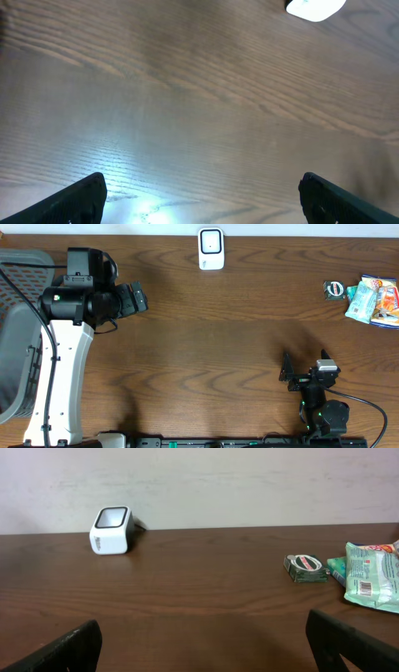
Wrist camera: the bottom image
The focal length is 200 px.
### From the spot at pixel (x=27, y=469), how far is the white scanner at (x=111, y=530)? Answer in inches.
13.0 inches

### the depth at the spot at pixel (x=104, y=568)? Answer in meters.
0.454 meters

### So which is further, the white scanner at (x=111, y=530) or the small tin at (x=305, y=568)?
The white scanner

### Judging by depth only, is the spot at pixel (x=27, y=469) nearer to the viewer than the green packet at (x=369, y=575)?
No

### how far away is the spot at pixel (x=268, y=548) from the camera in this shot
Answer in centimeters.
49.2 centimeters

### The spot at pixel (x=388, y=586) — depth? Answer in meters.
0.293 meters

